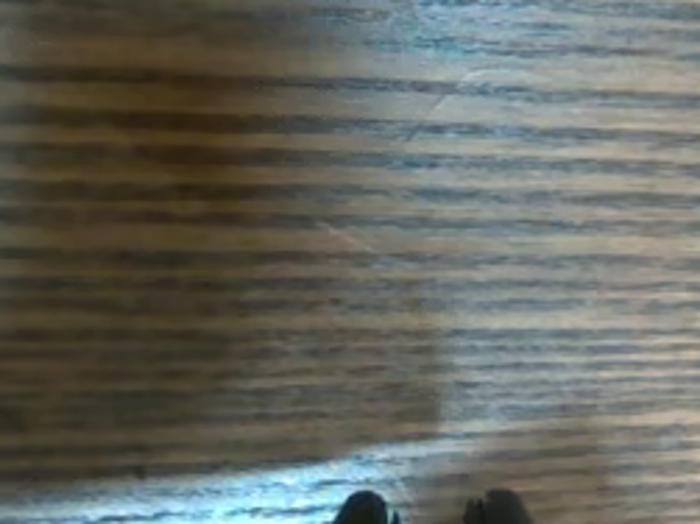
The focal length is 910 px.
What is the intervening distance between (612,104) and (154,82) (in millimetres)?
51

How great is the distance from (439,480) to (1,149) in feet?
0.208

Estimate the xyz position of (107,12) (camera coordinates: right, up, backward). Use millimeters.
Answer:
(-24, 25, -93)

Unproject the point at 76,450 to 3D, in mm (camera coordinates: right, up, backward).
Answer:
(-31, -21, -106)

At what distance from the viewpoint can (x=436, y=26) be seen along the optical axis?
98mm

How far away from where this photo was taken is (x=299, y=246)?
103 mm

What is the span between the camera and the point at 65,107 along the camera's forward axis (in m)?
0.095

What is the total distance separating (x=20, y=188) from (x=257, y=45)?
0.029 metres

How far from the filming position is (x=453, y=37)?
3.86 inches

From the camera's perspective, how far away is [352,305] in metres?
0.105

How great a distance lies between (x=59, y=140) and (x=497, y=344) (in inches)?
2.14

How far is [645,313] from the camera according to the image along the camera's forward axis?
4.35 inches

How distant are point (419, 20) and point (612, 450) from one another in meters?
0.060

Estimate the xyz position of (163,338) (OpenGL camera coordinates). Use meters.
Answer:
(-0.021, -0.008, -0.103)

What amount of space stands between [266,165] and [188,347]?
2.2 centimetres

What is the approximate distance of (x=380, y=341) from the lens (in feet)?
0.351

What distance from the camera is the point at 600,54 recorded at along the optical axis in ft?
0.330

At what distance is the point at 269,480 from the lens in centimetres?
11.0
